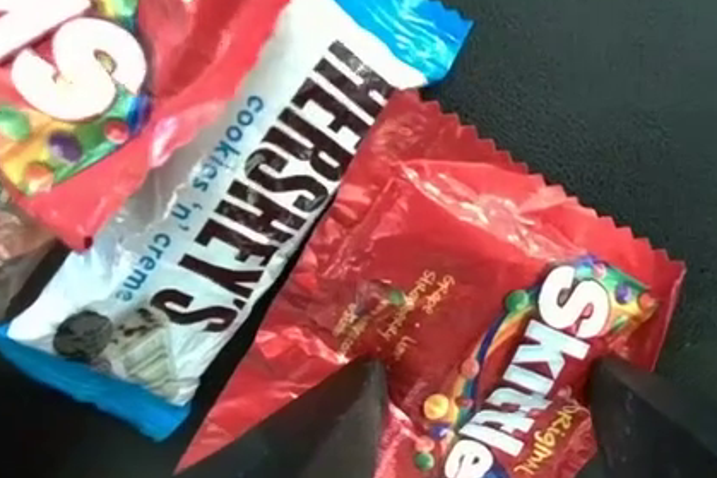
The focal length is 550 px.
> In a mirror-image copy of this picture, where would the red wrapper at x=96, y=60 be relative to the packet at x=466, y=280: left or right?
Right.
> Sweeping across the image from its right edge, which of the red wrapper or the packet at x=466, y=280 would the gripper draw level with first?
The packet.
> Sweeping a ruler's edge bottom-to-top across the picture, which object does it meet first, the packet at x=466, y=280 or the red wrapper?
The packet.
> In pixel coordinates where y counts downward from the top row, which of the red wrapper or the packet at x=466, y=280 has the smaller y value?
The red wrapper.
